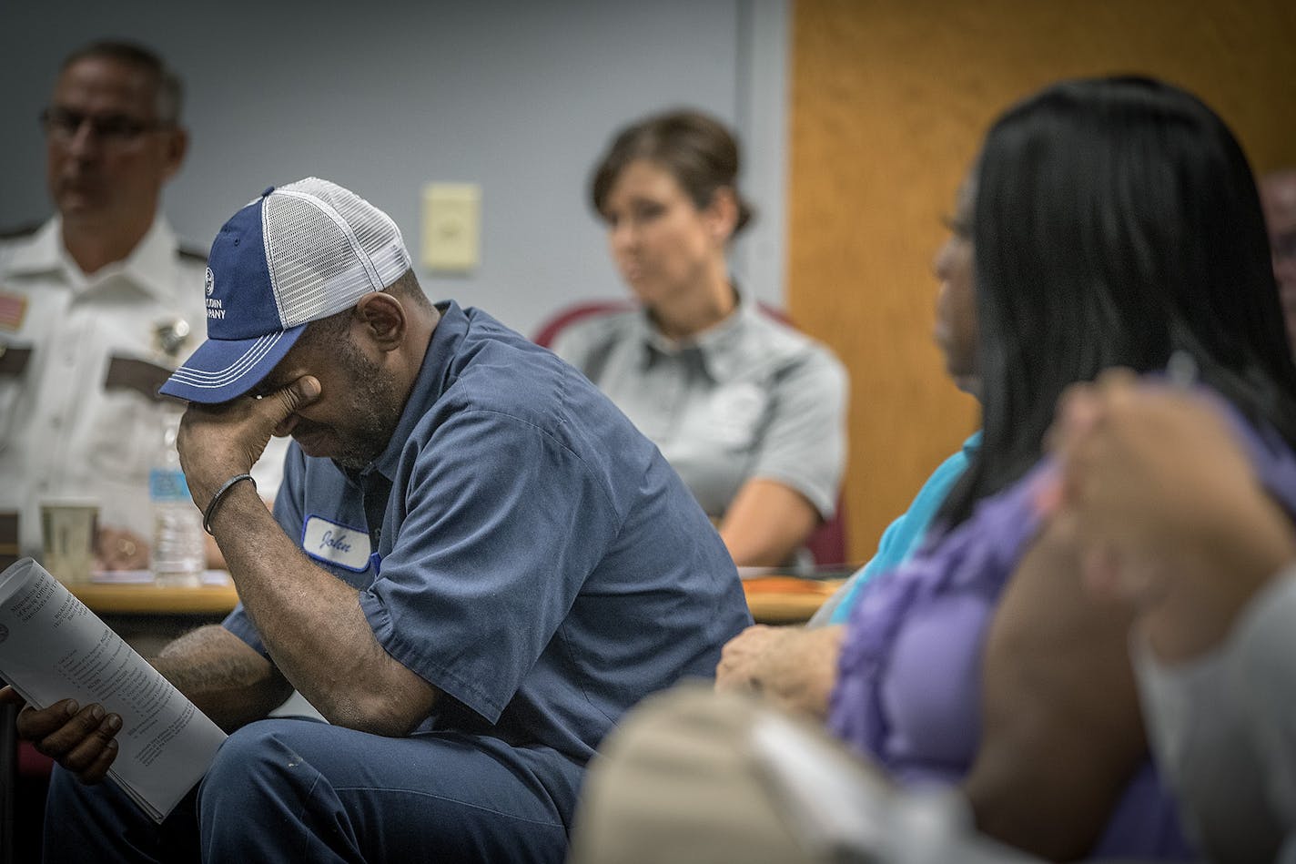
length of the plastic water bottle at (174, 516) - 0.18 meters
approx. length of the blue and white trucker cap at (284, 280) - 0.24 meters
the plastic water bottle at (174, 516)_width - 0.05 meters
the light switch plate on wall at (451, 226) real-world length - 0.13 meters
